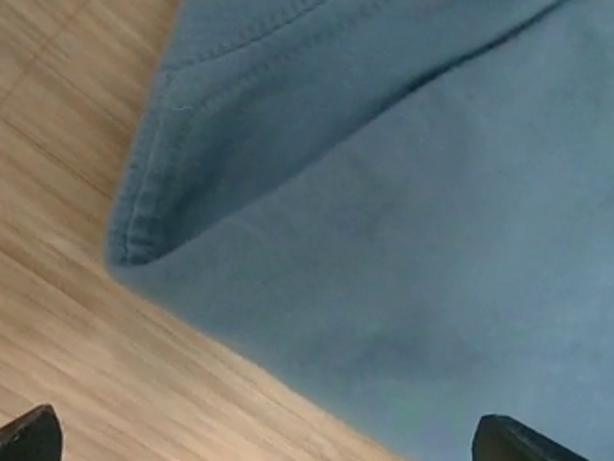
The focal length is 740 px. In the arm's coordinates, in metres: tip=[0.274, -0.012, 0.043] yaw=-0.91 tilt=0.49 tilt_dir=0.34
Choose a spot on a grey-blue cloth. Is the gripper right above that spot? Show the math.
Grey-blue cloth: pixel (530, 155)
Spot straight below the gripper: (252, 366)
Error right in the image: about 0.066 m
Error up in the image: about 0.049 m
Image right, in the arm's axes = (cos(yaw), sin(yaw)) = (cos(-0.91), sin(-0.91)) = (0.614, -0.790)
Image up, in the arm's axes = (-sin(yaw), cos(yaw)) = (0.790, 0.614)
Move = error right * image right + error up * image up = 0.066 * (0.614, -0.790) + 0.049 * (0.790, 0.614) = (0.079, -0.022) m
New position = tip + move = (0.274, -0.012) + (0.079, -0.022) = (0.353, -0.034) m
Length of the move = sqrt(0.079^2 + (-0.022)^2) = 0.082 m
Lined up (within 0.02 m)? 0.082 >= 0.02, so no
